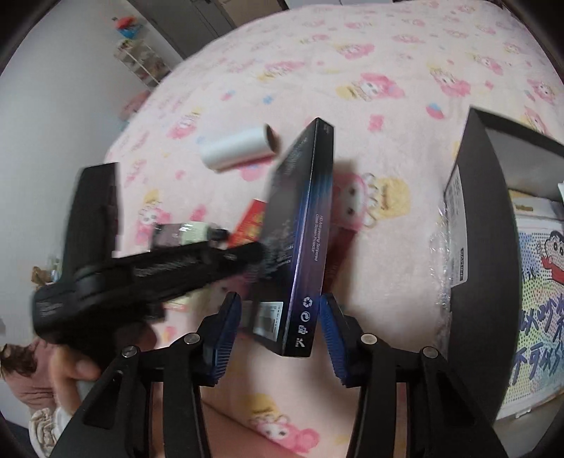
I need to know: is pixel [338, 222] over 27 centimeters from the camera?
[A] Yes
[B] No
[B]
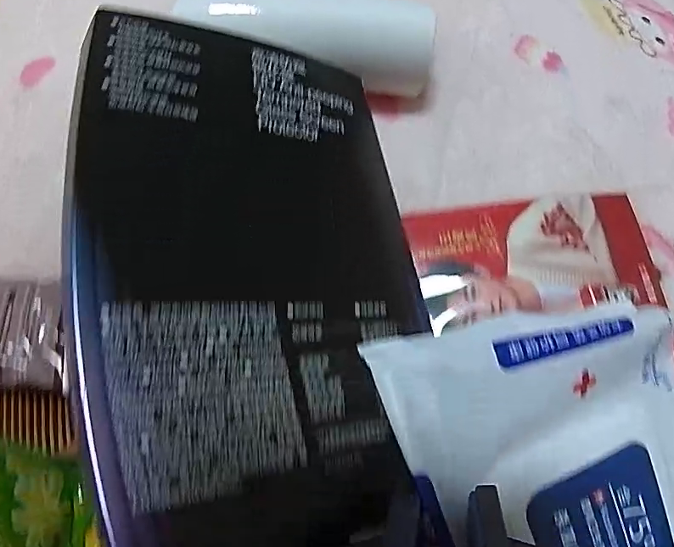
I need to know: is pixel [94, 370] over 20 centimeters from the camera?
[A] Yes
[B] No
[B]
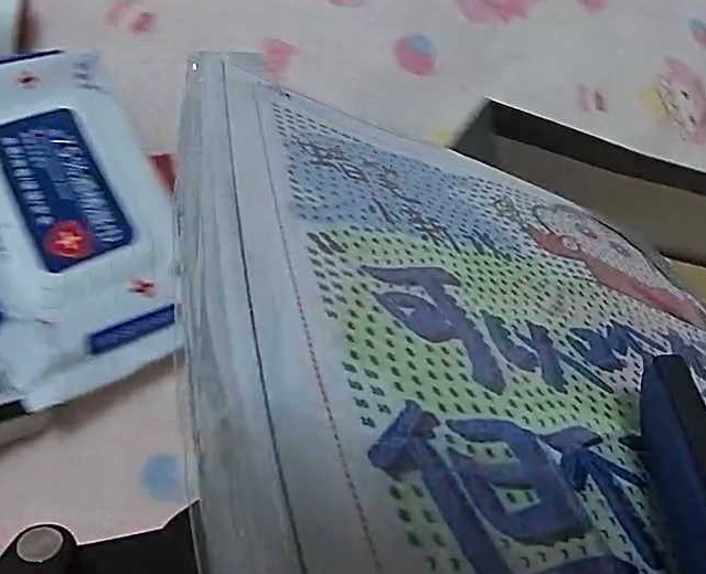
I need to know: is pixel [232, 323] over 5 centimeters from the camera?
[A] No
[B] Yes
[B]
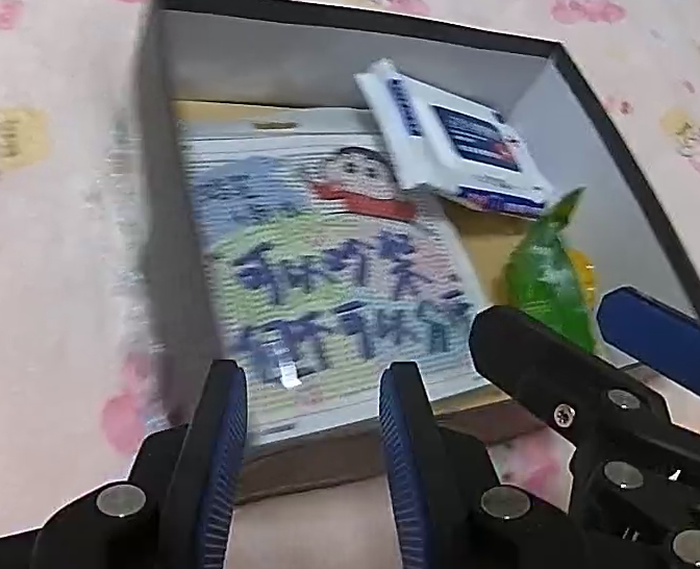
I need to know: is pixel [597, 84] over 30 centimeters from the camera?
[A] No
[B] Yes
[B]
